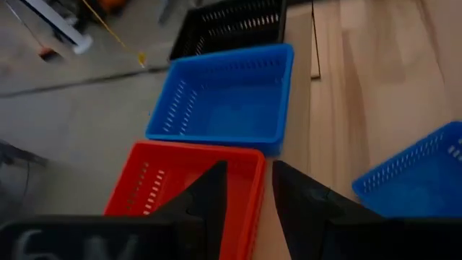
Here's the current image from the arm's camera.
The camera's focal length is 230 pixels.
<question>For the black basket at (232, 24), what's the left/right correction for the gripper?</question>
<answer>Left: 1.2 cm</answer>
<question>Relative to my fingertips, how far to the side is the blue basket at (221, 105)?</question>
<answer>Left: 2.4 cm</answer>
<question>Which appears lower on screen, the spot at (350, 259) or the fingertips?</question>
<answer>The spot at (350, 259)</answer>
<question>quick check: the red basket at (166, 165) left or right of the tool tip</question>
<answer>Left</answer>
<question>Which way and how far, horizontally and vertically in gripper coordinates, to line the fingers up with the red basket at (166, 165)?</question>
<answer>Left: 9.0 cm / down: 7.7 cm</answer>
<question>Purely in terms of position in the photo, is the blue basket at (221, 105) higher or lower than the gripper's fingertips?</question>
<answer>Higher</answer>
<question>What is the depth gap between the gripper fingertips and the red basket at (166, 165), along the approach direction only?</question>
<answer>15.3 cm</answer>
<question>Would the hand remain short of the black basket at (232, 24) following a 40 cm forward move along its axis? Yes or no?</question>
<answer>No</answer>
